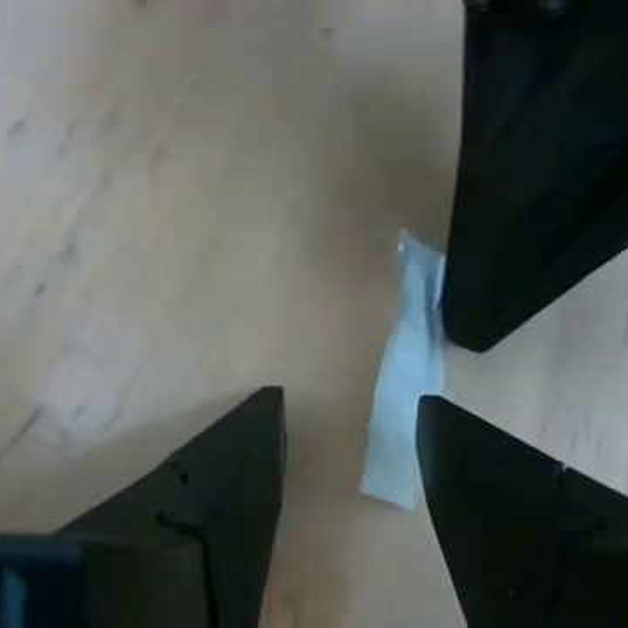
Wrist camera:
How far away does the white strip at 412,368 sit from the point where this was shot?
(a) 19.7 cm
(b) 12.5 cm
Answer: (b)
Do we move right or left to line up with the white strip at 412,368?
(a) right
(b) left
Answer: (a)
